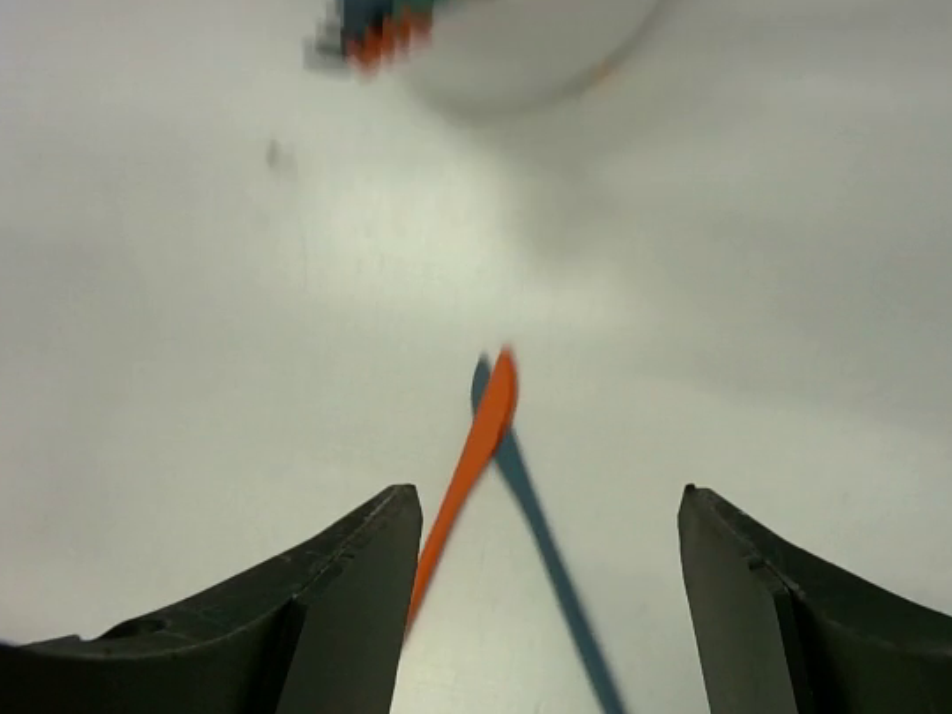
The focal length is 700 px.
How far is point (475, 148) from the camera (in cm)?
29.3
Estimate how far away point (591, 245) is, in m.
0.285
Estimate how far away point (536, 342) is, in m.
0.289
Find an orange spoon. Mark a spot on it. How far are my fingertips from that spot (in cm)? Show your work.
Where the fingertips would meet: pixel (546, 502), depth ≈ 14.9 cm
Orange spoon: pixel (499, 402), depth ≈ 29.0 cm
Forward = object depth - fingertip depth = 29.0 - 14.9 = 14.1 cm
Right of the fingertips ≈ -1.9 cm
Down from the fingertips ≈ -2.2 cm
Straight-line distance = √(forward² + right² + down²) = √(14.1² + (-1.9)² + (-2.2)²) = 14.4 cm
